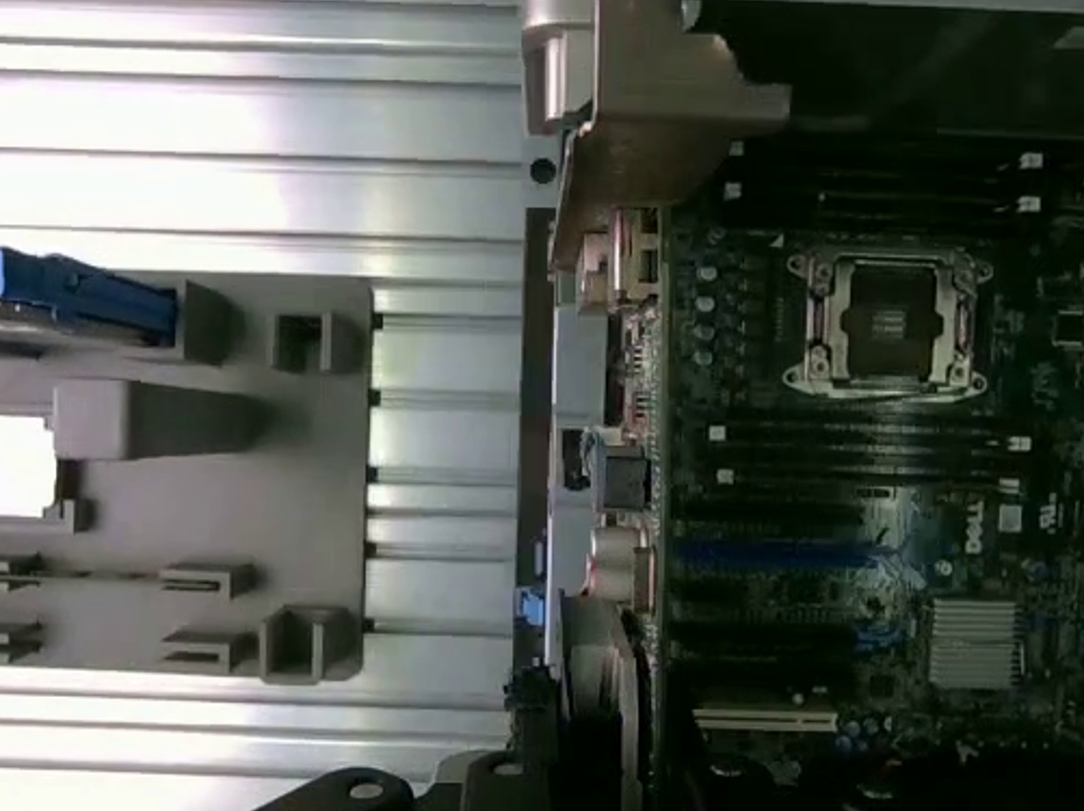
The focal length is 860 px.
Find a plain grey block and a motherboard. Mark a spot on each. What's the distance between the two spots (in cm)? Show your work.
Plain grey block: pixel (111, 418), depth ≈ 29.7 cm
Motherboard: pixel (909, 357), depth ≈ 41.9 cm
Gap across the image ≈ 33.3 cm
Depth gap = 41.9 - 29.7 = 12.2 cm
Straight-line distance = √(gap across the image² + depth gap²) = √(33.3² + 12.2²) = 35.5 cm
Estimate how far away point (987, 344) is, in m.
0.421
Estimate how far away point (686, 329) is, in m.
0.420
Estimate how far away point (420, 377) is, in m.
0.441
